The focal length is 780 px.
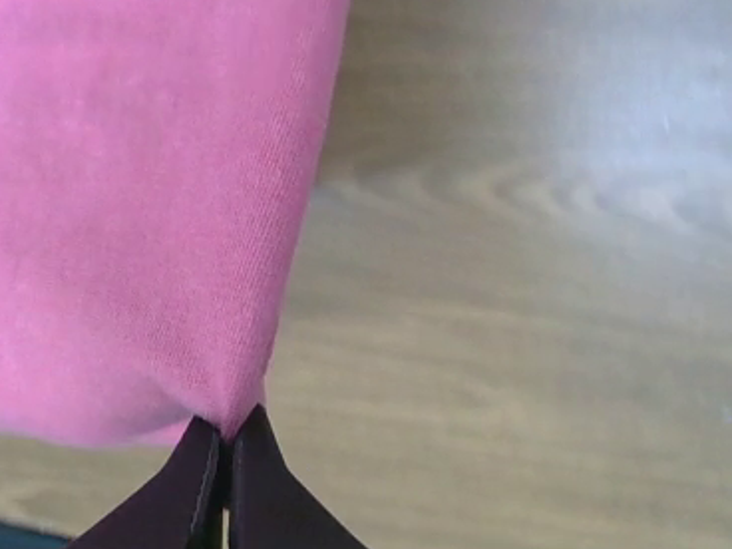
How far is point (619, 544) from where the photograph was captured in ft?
0.935

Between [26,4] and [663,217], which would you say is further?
[663,217]

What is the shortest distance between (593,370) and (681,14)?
4.16 inches

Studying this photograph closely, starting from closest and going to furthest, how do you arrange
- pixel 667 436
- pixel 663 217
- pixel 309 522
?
pixel 309 522 < pixel 663 217 < pixel 667 436

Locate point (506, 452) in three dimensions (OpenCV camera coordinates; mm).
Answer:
(47, 61, 272)

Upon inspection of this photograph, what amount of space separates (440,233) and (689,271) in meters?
0.070

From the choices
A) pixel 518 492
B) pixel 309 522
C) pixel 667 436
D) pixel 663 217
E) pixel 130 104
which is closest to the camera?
pixel 309 522

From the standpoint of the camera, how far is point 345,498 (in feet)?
0.966

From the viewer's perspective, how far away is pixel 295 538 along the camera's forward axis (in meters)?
0.082

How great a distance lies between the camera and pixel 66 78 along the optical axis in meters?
0.207

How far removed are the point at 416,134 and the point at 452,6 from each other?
3.4 centimetres

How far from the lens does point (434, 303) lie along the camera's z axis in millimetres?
248

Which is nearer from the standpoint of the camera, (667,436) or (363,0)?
(363,0)

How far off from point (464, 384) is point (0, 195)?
0.155 m

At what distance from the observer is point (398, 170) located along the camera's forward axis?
0.747 feet

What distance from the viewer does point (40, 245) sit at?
20.8 cm

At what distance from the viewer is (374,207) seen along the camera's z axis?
0.235m

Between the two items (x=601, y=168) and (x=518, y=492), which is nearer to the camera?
(x=601, y=168)

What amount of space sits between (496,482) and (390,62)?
15.1 cm

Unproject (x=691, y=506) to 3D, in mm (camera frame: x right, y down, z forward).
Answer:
(108, 78, 272)

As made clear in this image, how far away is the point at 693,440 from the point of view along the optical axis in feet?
0.850

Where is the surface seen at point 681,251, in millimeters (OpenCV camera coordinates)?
(87, -6, 229)

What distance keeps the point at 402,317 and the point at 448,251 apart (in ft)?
0.090
